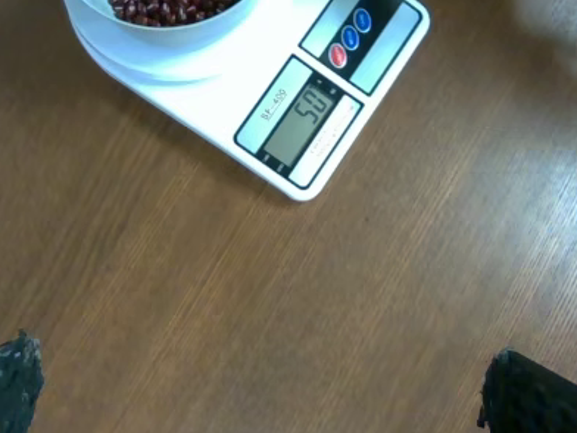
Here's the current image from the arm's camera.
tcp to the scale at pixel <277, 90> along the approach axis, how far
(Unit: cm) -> 22.6
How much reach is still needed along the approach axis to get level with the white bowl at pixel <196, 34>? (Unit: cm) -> 19.3
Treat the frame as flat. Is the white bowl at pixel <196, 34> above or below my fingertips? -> above
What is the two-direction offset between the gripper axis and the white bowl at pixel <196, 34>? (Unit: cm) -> left: 3.8, then up: 4.2
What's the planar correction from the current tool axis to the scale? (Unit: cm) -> right: 0.5, then up: 0.5
